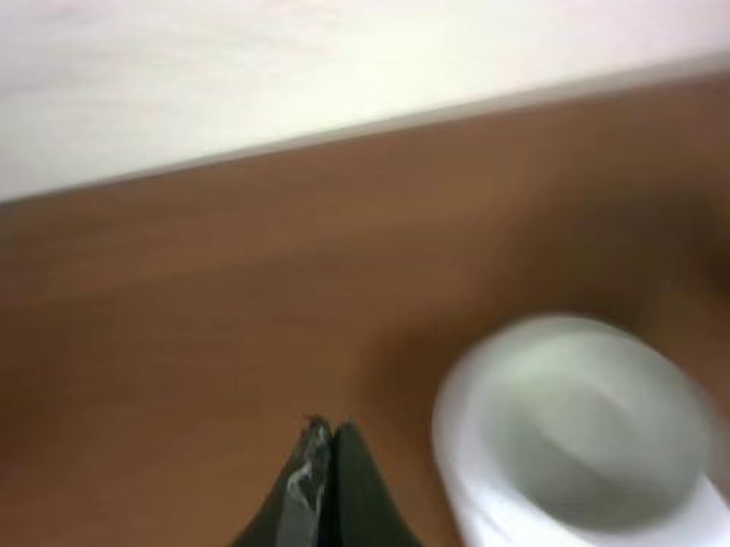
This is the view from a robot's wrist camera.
Operator: I'd like the distance from the camera to pixel (60, 500). Answer in a sentence.
Robot: From the viewpoint of this photo, pixel (60, 500) is 336 millimetres away.
Operator: If you measured from the camera, would pixel (377, 49) or pixel (158, 471) be closer? Answer in a sentence.
Robot: Of pixel (377, 49) and pixel (158, 471), the shallower in depth is pixel (158, 471).
Operator: From the camera, how far is pixel (534, 94)? Answer in a sentence.
Robot: Along the camera's viewing axis, pixel (534, 94) is 554 millimetres out.
Operator: What distance is pixel (158, 34) from the camera at? Answer in a sentence.
Robot: From the lens, pixel (158, 34) is about 419 millimetres away.
